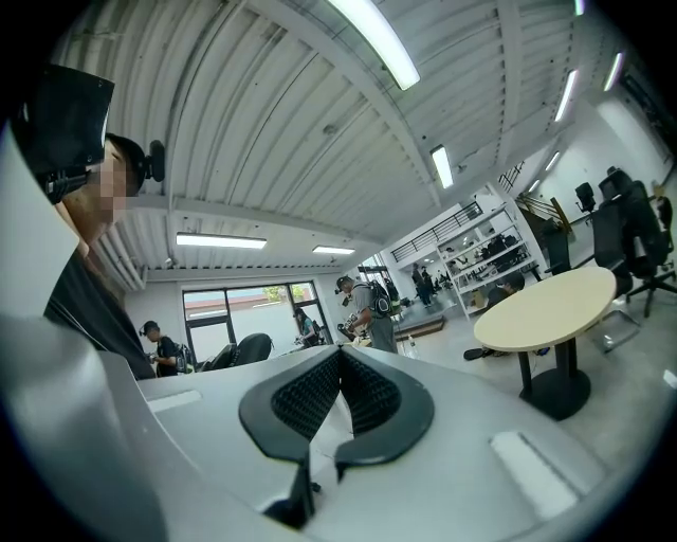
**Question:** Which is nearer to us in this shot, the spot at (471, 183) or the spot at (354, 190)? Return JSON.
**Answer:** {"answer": "spot at (354, 190)"}

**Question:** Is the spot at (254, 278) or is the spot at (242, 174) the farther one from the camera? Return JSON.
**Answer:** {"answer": "spot at (254, 278)"}

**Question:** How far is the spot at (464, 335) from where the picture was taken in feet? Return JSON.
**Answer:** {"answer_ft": 8.0}

